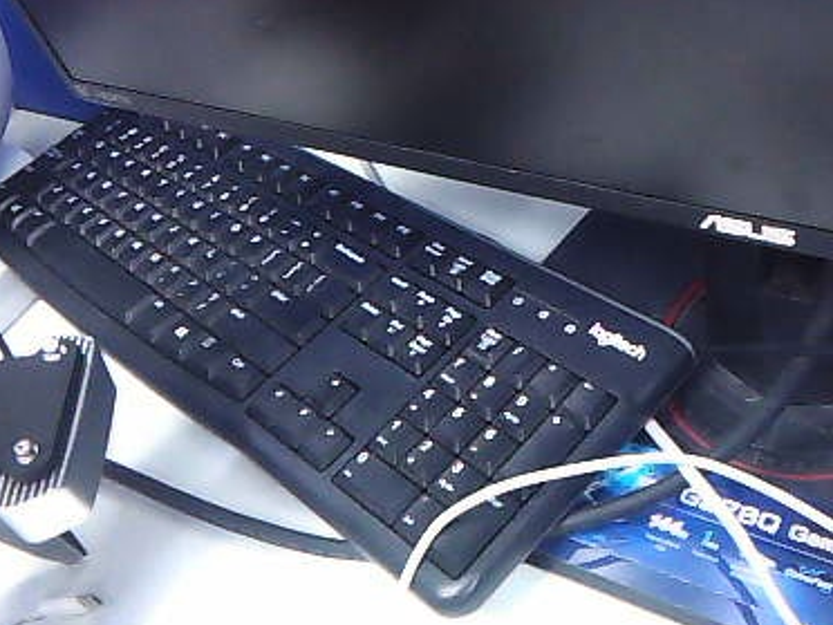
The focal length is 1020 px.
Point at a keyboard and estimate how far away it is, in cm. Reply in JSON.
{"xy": [395, 364], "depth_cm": 45.2}
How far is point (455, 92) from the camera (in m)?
0.32
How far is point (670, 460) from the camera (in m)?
0.40
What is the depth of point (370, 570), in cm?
42.4
